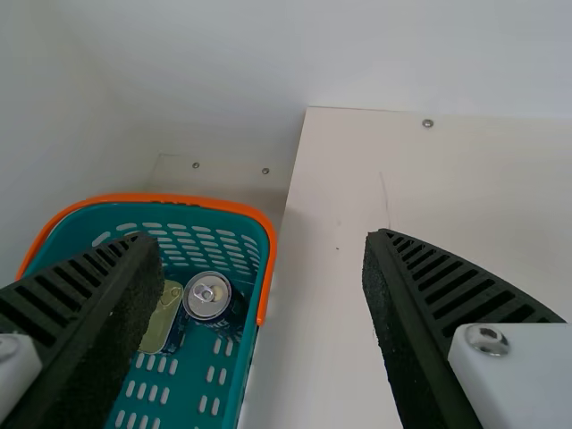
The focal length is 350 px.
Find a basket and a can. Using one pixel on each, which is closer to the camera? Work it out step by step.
Basket: at (191, 389), depth ≈ 47.6 cm
Can: at (213, 303), depth ≈ 37.5 cm
Comparison: 37.5 < 47.6
Closer: can
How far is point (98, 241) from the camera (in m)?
0.444
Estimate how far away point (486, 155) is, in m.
0.438
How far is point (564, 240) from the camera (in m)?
0.375
